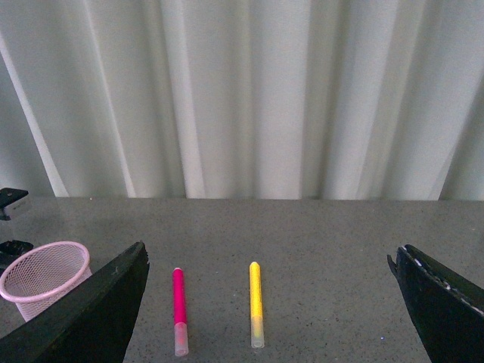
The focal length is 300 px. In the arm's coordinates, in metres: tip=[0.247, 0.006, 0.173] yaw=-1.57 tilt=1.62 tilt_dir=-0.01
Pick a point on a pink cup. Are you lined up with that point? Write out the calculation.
Pink cup: pixel (38, 276)
Spot straight below the gripper: below the picture
Error right in the picture: about -0.262 m
Error up in the picture: about 0.196 m
Picture right, in the arm's axes = (cos(yaw), sin(yaw)) = (cos(-1.57), sin(-1.57)) = (0.001, -1.000)
Picture up, in the arm's axes = (-sin(yaw), cos(yaw)) = (1.000, 0.001)
Move = error right * picture right + error up * picture up = -0.262 * (0.001, -1.000) + 0.196 * (1.000, 0.001) = (0.196, 0.262) m
Target = tip + move = (0.247, 0.006) + (0.196, 0.262) = (0.443, 0.268) m
Length of the move = sqrt(0.196^2 + 0.262^2) = 0.327 m
Lined up (within 0.02 m)? 0.327 >= 0.02, so no
